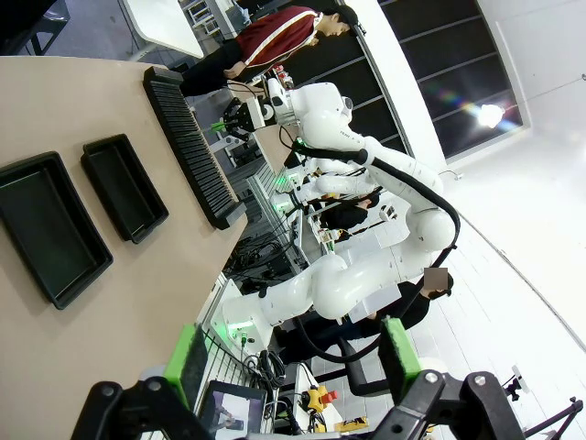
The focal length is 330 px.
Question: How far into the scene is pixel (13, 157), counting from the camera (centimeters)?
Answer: 33.0 cm.

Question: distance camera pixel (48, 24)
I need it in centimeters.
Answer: 97.0 cm.

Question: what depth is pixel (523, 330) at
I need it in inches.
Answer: 71.7 in.

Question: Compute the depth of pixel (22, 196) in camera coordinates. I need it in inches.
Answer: 13.1 in.

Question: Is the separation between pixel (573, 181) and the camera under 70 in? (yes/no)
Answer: No.

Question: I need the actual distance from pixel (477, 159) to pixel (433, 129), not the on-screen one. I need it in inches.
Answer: 29.5 in.

